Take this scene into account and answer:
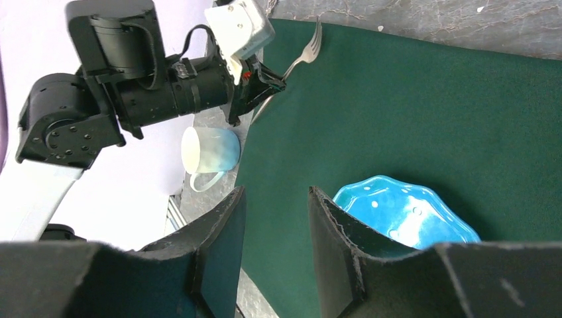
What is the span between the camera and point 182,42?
2.362 ft

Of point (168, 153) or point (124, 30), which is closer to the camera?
point (124, 30)

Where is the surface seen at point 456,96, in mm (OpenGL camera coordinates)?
(159, 57, -256)

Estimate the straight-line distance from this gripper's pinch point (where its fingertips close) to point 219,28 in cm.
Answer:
17.5

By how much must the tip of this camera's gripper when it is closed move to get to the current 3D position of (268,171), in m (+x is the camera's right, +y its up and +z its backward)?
(-0.018, -0.002, -0.337)

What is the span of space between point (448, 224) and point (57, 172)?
1.241 feet

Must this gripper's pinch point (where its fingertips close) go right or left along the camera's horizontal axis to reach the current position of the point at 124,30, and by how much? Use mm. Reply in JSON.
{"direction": "left", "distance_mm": 126}

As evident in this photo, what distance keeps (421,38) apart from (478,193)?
0.162m

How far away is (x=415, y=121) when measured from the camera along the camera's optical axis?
289mm

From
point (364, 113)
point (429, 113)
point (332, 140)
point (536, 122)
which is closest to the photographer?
point (536, 122)

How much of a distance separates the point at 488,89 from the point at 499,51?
0.120 ft

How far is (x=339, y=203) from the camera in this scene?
1.141 feet

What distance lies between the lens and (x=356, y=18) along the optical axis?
35.0 centimetres

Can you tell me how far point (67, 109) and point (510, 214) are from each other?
1.281 ft

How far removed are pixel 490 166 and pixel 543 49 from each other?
0.097m

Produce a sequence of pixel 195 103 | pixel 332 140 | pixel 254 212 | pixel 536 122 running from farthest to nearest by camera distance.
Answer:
pixel 254 212 > pixel 332 140 > pixel 195 103 > pixel 536 122

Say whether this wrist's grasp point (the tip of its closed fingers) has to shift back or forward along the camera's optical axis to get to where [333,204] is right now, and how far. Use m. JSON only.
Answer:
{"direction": "back", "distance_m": 0.035}

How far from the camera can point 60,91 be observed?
0.265 metres

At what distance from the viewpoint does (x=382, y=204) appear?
314mm

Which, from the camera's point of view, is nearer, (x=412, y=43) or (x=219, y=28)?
(x=219, y=28)

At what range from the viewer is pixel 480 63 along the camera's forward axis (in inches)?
9.34

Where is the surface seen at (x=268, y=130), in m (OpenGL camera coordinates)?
(-0.019, 0.049, -0.483)

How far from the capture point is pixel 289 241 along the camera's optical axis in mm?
449

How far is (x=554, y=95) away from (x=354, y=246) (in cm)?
23.5

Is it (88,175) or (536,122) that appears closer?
(536,122)

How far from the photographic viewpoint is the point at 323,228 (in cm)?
9.6

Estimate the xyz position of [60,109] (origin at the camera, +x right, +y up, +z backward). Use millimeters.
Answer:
(-195, 45, -253)
